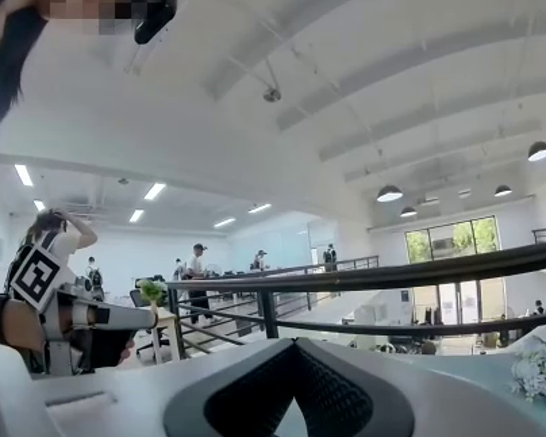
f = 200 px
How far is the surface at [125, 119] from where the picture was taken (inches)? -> 84.2 inches
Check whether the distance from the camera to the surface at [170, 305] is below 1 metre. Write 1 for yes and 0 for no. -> 0
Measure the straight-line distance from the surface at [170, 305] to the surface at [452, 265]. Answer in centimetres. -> 219.7 centimetres
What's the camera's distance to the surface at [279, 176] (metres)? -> 3.878 metres
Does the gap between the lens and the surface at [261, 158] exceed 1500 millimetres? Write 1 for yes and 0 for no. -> 1
